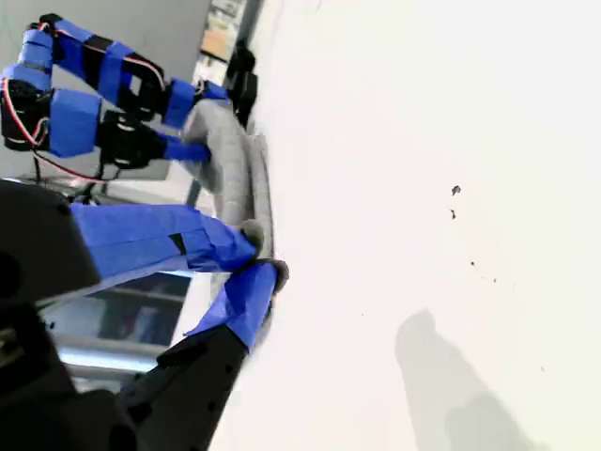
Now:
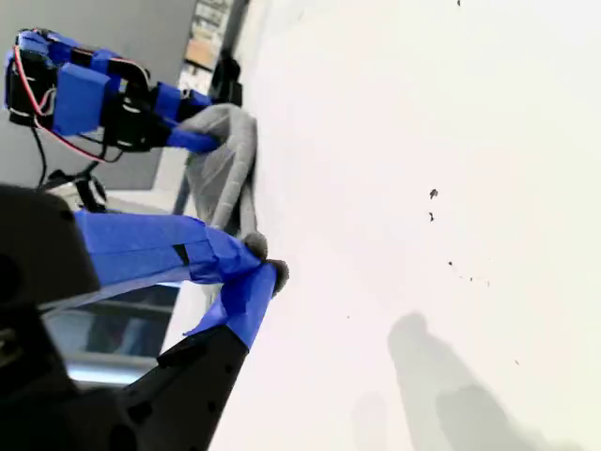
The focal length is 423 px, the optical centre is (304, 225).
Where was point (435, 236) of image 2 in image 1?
[455, 234]
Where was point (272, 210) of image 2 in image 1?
[282, 205]
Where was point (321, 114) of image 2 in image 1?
[336, 106]
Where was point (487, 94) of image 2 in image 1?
[516, 84]
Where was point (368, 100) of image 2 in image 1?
[386, 91]
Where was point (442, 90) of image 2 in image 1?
[467, 81]
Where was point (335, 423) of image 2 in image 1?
[339, 426]
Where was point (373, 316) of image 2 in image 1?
[383, 316]
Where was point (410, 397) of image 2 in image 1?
[421, 404]
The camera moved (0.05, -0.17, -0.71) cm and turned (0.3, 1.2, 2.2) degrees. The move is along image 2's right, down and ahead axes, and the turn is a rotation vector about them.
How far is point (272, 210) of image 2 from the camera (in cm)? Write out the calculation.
Match in image 1: (282, 205)
Lens distortion: small
With the camera's turn undone = (282, 205) rotated by (-0.3, -1.2, -2.2) degrees = (272, 208)
Parallax in y = 208 - 210 = -2 px, too small to triangulate
Estimated depth: about 31.3 cm
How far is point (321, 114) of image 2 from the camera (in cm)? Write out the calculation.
Match in image 1: (336, 106)
Lens distortion: small
With the camera's turn undone = (336, 106) rotated by (-0.3, -1.2, -2.2) degrees = (323, 108)
Parallax in y = 108 - 114 = -6 px, too small to triangulate
Estimated depth: about 26.4 cm
